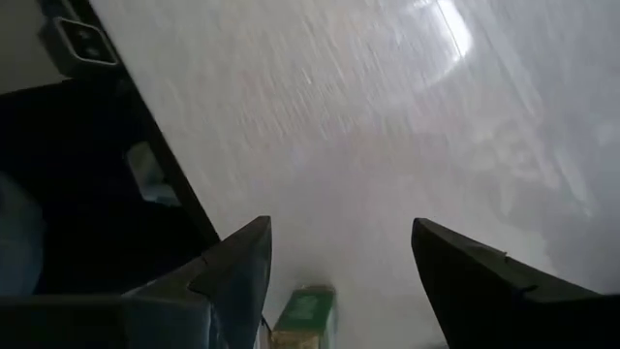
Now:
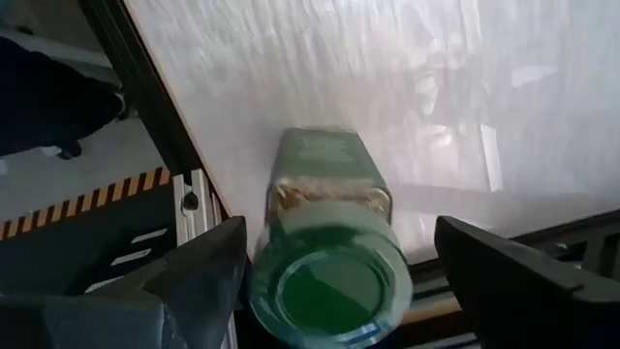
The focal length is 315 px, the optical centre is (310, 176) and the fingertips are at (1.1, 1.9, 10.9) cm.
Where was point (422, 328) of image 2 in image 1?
out of view
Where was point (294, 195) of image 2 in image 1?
[277, 342]
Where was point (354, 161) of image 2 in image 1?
[311, 318]
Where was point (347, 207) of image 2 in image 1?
out of view
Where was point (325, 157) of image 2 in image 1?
[298, 317]
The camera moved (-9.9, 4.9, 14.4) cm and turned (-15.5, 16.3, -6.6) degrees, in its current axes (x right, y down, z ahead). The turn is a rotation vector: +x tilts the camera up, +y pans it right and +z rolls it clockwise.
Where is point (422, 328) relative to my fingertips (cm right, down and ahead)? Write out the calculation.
In image 1: out of view, so can't triangulate
Depth ~ 21.4 cm
Right of the camera = (x - centre x) * depth / focal length = (422 - 310) * 21.4 / 315 = 7.6 cm
Down from the camera = (y - centre y) * depth / focal length = (328 - 176) * 21.4 / 315 = 10.3 cm
From the fingertips = (right, down, depth) - fingertips = (7.6, 10.3, 21.4) - (1.1, 1.9, 10.9) = (6.5, 8.4, 10.5) cm
Between the fingers? no
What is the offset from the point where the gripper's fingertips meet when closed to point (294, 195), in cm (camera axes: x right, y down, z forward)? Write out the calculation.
In image 1: (277, 342)
Lens distortion: small
Without the rotation = (277, 342) rotated by (15.5, -16.3, 6.6) degrees = (175, 243)
Disparity in x = 175 - 294 = -119 px
Pixels from centre = 175 - 310 = -135 px
Depth = (focal length * move right - pixels from centre * move ahead) / disparity = (315 * (-9.9) - (-135) * 14.4) / (-119) = (-3118.5 - (-1944)) / (-119) = -1174.5 / (-119) = 9.9 cm
Right of the camera = (x - centre x) * depth / focal length = (294 - 310) * 9.9 / 315 = -0.5 cm
Down from the camera = (y - centre y) * depth / focal length = (195 - 176) * 9.9 / 315 = 0.6 cm
From the fingertips = (right, down, depth) - fingertips = (-0.5, 0.6, 9.9) - (1.1, 1.9, 10.9) = (-1.6, -1.3, -1.0) cm
Between the fingers? maybe
